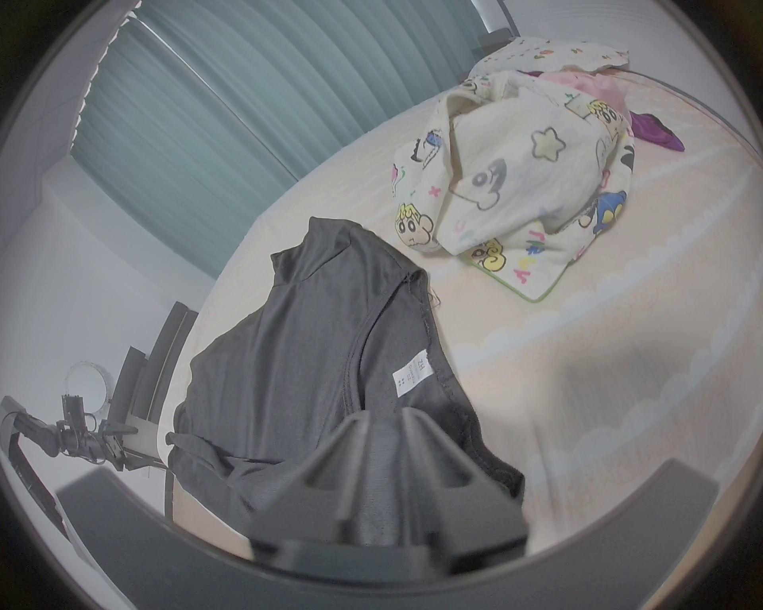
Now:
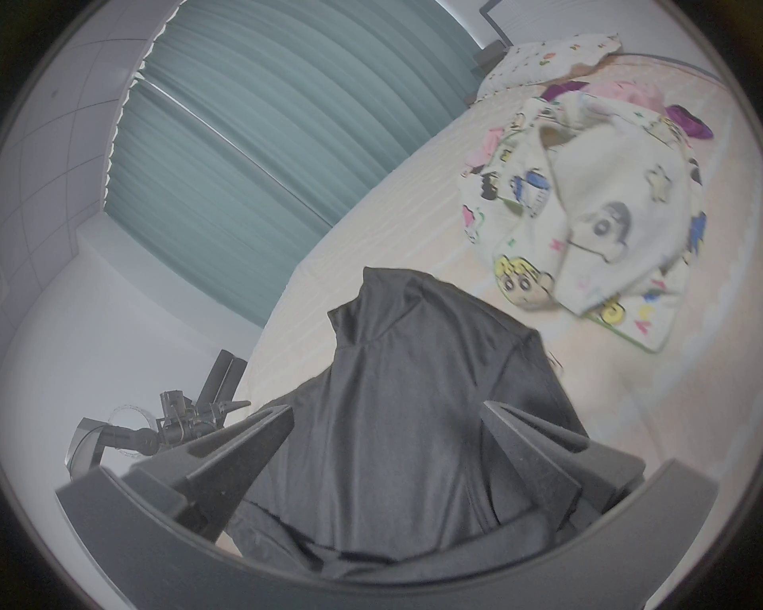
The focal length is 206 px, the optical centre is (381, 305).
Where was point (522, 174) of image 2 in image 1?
[426, 135]
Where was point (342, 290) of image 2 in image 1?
[290, 238]
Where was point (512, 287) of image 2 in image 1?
[403, 229]
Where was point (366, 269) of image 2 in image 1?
[312, 219]
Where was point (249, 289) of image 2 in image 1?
[208, 239]
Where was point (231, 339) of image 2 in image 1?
[188, 292]
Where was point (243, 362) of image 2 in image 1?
[195, 314]
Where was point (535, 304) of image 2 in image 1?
[423, 245]
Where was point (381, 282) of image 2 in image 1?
[322, 231]
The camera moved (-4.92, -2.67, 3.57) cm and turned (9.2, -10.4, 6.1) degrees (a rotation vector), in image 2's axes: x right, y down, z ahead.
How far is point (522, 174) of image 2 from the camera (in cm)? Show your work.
Same point in image 1: (426, 135)
Lens distortion: too large to triangulate
Depth by eye ≈ 10.7 cm
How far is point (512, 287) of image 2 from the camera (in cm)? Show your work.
Same point in image 1: (403, 229)
Lens distortion: too large to triangulate
Depth by eye ≈ 13.0 cm
